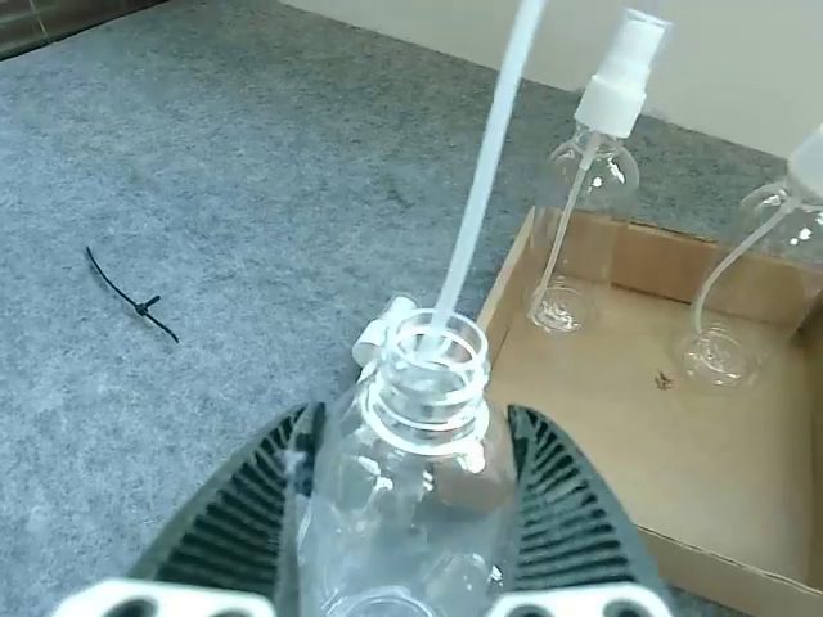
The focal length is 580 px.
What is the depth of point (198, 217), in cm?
37.0
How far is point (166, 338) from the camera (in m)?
0.301
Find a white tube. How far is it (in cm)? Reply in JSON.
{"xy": [593, 144], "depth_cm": 22.8}
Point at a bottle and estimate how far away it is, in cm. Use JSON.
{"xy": [409, 514], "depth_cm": 11.0}
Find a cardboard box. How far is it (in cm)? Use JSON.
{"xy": [715, 474], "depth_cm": 24.3}
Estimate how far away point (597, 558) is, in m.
0.083
